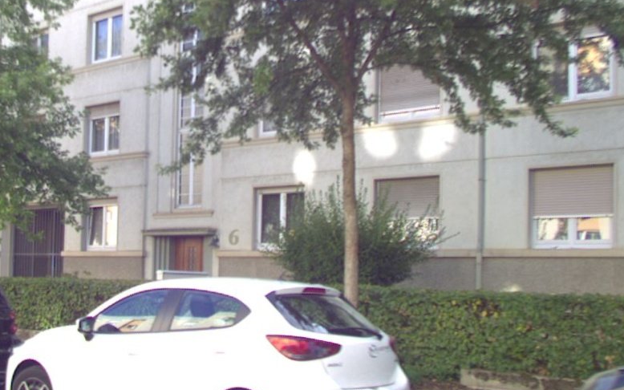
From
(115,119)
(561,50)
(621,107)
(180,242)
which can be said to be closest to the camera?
(561,50)

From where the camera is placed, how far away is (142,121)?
24321 mm

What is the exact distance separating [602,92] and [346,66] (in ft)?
29.6

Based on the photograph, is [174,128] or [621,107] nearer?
[621,107]

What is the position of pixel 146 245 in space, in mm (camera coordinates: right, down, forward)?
(-5010, 1467, 23893)

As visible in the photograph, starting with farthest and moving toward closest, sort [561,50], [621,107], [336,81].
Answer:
1. [621,107]
2. [336,81]
3. [561,50]

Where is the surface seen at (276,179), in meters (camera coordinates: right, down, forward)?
(-0.99, -0.40, 21.66)

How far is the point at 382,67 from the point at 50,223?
19679mm

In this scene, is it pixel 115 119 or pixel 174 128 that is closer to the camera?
pixel 174 128

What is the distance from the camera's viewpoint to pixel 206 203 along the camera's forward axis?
75.3ft

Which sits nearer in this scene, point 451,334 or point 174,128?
point 451,334

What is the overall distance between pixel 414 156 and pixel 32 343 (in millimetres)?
13637

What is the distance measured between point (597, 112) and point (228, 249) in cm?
956

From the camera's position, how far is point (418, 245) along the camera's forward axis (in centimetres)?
1670

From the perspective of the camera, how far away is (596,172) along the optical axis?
58.8 feet

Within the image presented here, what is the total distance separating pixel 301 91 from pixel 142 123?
12.3 metres

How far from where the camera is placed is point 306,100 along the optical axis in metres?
13.0

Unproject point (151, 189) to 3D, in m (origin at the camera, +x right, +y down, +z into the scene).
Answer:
(-4.86, -0.18, 23.99)

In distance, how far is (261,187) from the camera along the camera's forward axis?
860 inches

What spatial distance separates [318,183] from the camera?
21.0 metres

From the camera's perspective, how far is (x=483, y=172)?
18.8 meters

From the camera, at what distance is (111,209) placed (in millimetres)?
25443

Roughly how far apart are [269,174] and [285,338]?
1609cm
